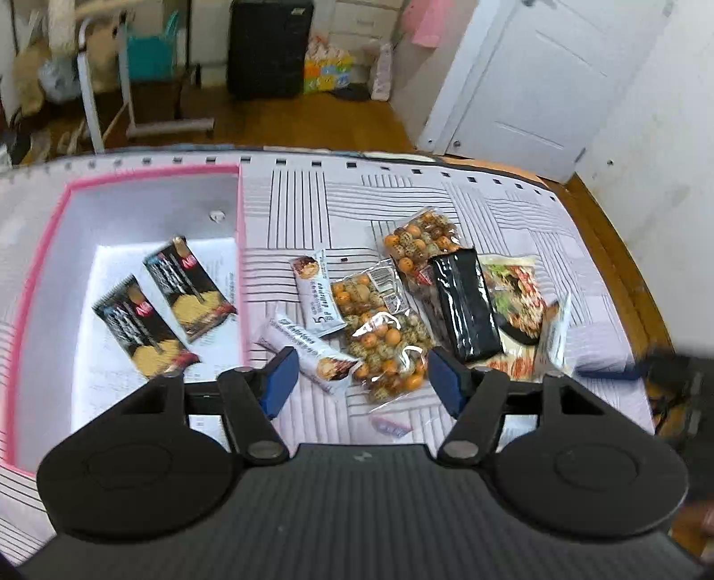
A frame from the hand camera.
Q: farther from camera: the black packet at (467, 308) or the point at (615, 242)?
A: The point at (615, 242)
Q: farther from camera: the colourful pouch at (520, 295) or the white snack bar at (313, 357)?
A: The colourful pouch
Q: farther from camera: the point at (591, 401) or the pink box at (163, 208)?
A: The pink box at (163, 208)
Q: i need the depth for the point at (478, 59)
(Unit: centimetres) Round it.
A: 104 centimetres
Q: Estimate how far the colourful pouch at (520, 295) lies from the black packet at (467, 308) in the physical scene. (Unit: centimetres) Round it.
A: 9 centimetres
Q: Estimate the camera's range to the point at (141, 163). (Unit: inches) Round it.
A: 17 inches
